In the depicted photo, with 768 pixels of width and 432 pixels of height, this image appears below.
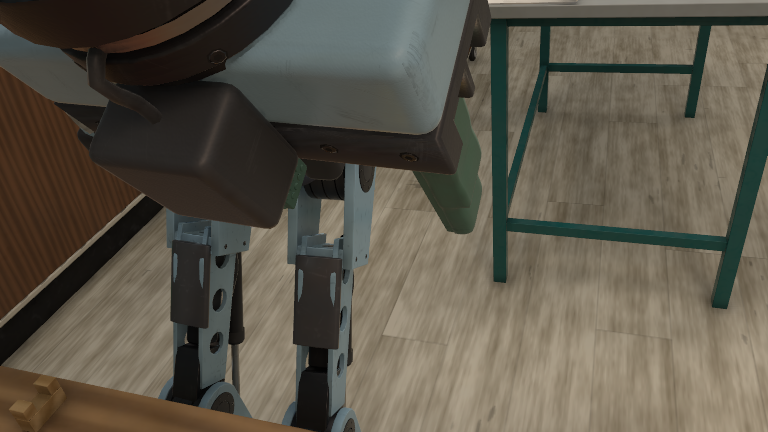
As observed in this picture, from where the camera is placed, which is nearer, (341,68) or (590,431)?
(341,68)

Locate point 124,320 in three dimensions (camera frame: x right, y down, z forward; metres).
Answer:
(-0.762, 0.307, 1.866)

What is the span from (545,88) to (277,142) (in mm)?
2623

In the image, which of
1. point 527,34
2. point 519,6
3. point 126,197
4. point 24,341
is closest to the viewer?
point 519,6

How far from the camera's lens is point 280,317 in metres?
1.805

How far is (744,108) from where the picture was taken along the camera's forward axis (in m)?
2.532

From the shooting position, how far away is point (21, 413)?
1.776 feet

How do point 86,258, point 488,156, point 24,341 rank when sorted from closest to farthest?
point 24,341, point 86,258, point 488,156

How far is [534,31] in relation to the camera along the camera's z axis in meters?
3.520

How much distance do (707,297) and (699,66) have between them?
1.102 m

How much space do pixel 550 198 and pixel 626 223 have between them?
266 millimetres

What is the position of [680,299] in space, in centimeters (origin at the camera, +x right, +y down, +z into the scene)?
(79.1, 22.3, 169.6)

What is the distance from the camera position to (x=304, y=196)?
87.9cm

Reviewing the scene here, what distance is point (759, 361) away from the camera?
1.500 meters

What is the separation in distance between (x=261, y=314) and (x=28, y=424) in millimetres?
1279

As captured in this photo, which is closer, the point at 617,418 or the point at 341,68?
the point at 341,68

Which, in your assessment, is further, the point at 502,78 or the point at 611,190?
the point at 611,190

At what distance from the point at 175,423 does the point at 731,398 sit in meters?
1.318

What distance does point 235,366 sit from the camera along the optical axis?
3.500 feet

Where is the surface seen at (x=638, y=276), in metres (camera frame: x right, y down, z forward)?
(0.716, 0.170, 1.787)

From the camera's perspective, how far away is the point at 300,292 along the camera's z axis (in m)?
0.862

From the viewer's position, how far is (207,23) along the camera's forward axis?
4.51 inches

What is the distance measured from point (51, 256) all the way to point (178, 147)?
6.542ft
